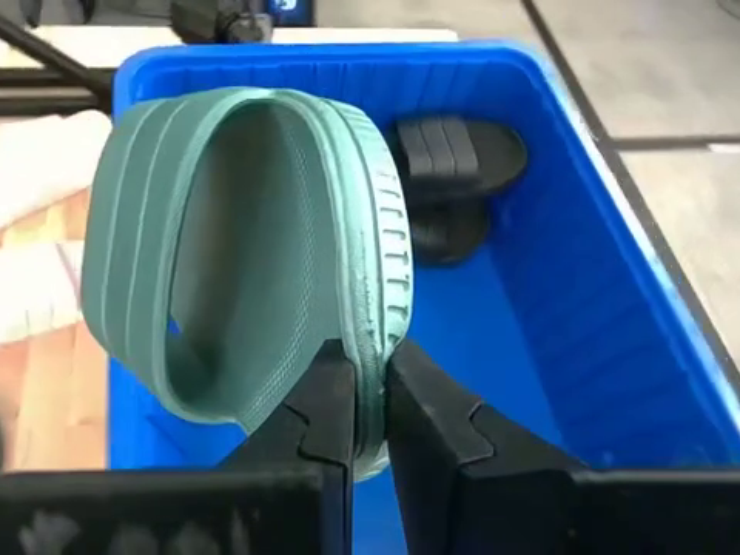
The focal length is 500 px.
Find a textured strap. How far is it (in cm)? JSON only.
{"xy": [248, 224], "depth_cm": 14.3}
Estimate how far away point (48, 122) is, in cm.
60.4
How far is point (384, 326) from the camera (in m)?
0.101
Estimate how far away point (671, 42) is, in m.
2.484
